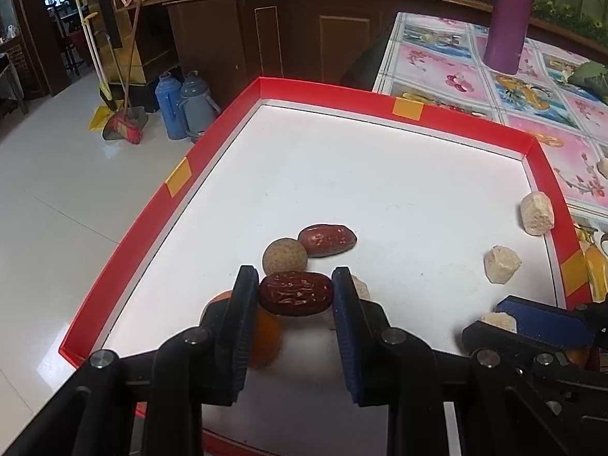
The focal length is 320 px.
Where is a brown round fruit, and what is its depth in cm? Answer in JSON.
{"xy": [285, 254], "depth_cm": 15.0}
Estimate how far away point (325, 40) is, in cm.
133.3
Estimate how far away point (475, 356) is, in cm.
6.5
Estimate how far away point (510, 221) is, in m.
0.188
